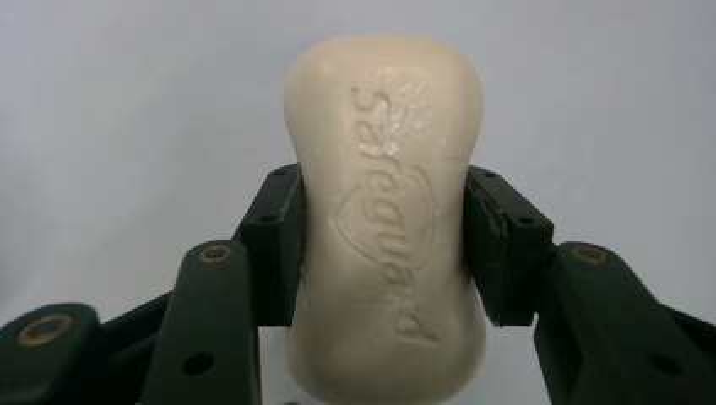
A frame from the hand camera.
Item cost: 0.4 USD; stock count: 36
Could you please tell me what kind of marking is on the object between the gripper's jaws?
It has the word "Safeguard" pressed into its surface, with a curved outline around the middle of the lettering.
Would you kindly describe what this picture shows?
A dark two-jawed gripper is holding a cream bar of soap in front of a plain, pale grey background.
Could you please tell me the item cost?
0.4 USD
Work out how far the soap bar at x=384, y=220 is from the camera's viewpoint. [inches] A rough figure will do. Reply in plain English.
Judging by eye, the soap bar at x=384, y=220 is 3 inches from the camera.
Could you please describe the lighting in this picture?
Dim and fairly even.
Is point x=559, y=93 at less than 9 inches from the camera? True or false?
True.
What's the spatial distance between the soap bar at x=384, y=220 and point x=527, y=107 in inches? A rough figure will do. Reply in plain English.
The real-world distance between the soap bar at x=384, y=220 and point x=527, y=107 is approximately 5 inches.
what depth is point x=588, y=26 at
[inches] A rough figure will do. Reply in plain English.
The depth of point x=588, y=26 is 7 inches.
